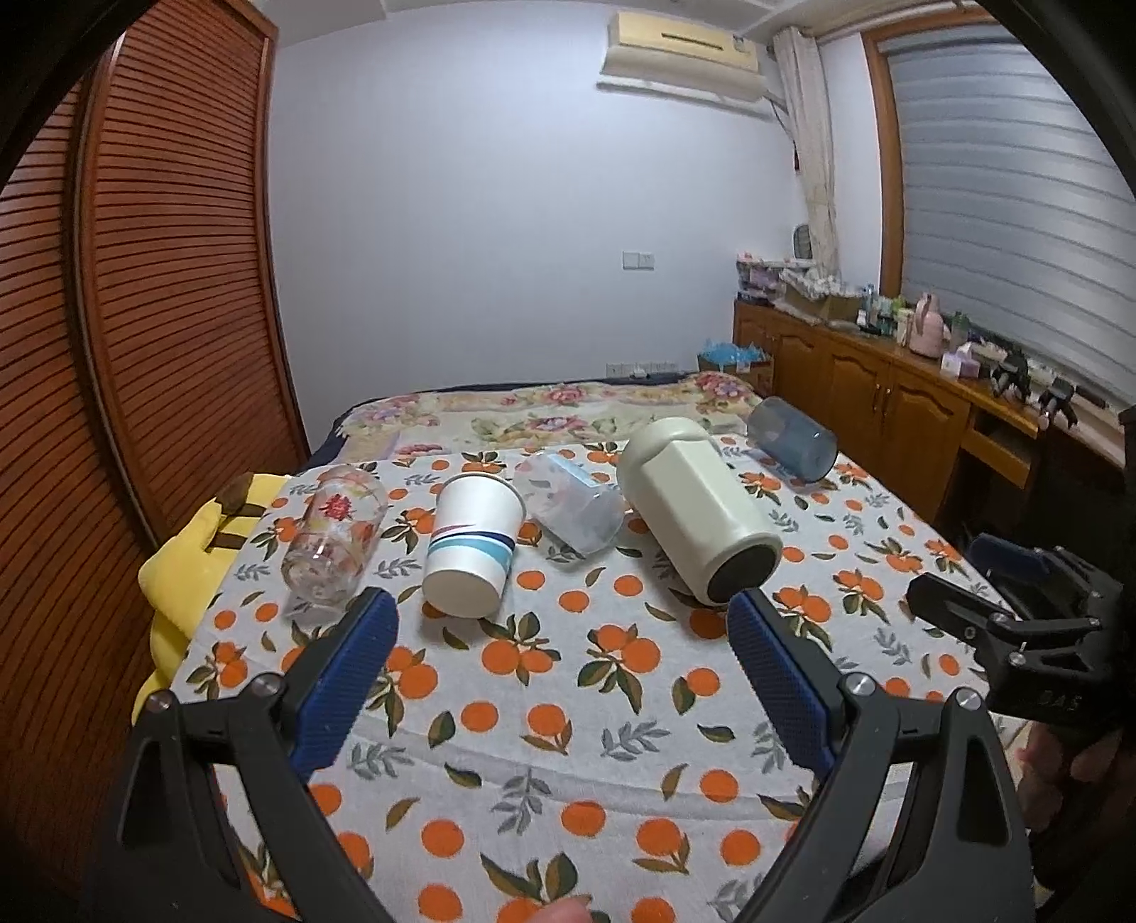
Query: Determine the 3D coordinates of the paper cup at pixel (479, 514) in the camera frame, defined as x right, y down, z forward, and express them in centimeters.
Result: (-5.6, 2.8, 28.3)
